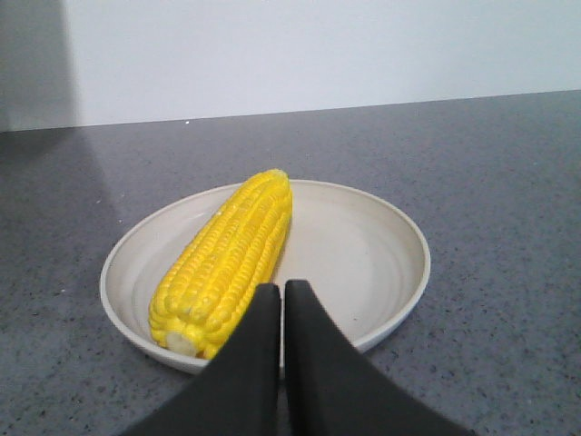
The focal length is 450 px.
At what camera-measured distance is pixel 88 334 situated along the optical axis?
0.809 ft

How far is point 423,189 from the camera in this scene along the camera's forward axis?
1.281 feet

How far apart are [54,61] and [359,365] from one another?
66.7cm

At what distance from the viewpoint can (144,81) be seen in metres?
0.638

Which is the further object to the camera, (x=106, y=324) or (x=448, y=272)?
(x=448, y=272)

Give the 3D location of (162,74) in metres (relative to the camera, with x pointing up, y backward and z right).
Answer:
(0.170, -0.635, -0.162)

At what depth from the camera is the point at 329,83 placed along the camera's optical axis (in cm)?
64.4

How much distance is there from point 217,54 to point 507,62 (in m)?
0.404

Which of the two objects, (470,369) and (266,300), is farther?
(470,369)

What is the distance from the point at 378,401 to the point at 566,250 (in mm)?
287

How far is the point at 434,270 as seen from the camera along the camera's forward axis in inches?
11.30

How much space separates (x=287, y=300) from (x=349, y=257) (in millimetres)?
194

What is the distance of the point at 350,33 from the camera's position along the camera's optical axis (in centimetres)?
61.8

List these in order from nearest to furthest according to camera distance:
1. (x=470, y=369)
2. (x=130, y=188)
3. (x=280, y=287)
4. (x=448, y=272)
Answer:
(x=470, y=369) → (x=280, y=287) → (x=448, y=272) → (x=130, y=188)

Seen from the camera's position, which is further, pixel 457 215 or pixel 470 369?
pixel 457 215

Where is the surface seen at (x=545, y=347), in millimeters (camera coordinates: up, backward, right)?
(-74, -225, 131)

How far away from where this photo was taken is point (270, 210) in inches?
11.38

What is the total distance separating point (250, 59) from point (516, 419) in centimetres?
54.1

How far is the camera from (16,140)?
0.570 metres

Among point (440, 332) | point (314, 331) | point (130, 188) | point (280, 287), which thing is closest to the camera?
point (314, 331)

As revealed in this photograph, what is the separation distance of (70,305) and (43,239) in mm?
98

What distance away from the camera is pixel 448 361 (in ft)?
0.720

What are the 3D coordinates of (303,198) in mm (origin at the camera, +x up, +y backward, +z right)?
(-1, -351, 19)
